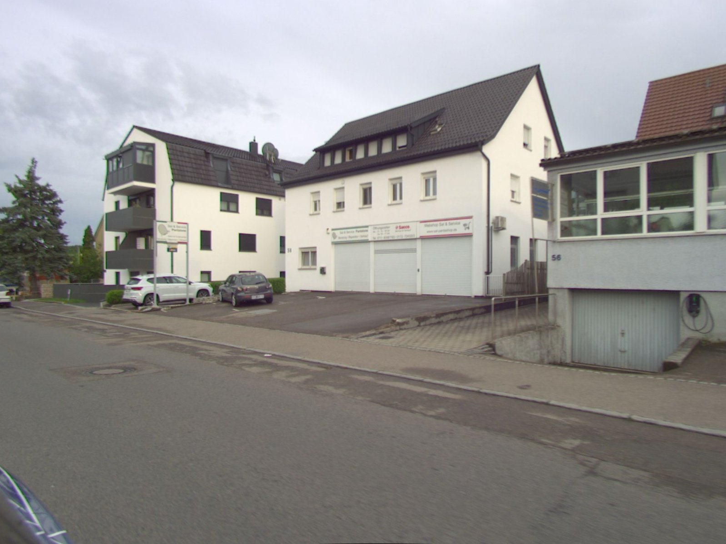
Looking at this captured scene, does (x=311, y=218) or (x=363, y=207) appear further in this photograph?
(x=311, y=218)

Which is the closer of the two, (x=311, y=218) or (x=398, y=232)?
(x=398, y=232)

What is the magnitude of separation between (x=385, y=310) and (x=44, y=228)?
128ft

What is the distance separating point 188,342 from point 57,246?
38566 mm

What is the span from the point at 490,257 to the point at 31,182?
43.4 meters

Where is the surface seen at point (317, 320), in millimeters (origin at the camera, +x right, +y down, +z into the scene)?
(-1504, 1589, 15328)

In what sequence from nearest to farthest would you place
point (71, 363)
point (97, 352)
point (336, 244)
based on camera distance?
1. point (71, 363)
2. point (97, 352)
3. point (336, 244)

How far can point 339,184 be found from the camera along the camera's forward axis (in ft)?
86.0

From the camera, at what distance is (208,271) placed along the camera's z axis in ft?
106

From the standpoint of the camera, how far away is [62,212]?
1749 inches

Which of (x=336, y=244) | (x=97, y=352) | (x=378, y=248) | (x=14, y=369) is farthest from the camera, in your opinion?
(x=336, y=244)

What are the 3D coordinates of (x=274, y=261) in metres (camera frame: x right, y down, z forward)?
(-7.05, -0.79, 36.43)

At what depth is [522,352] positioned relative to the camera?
10.6 m

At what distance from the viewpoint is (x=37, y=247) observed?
4185cm

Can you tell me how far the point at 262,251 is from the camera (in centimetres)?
3562

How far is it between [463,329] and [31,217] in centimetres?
4415

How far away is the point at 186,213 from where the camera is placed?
102 ft

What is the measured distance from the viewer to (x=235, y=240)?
33.9 meters

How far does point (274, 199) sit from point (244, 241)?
4230mm

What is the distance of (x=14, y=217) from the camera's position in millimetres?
40760

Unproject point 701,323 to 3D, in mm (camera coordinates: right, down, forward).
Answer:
(7940, 1187, 10356)

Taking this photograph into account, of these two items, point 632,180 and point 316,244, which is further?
point 316,244

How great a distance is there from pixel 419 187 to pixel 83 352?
16.1m
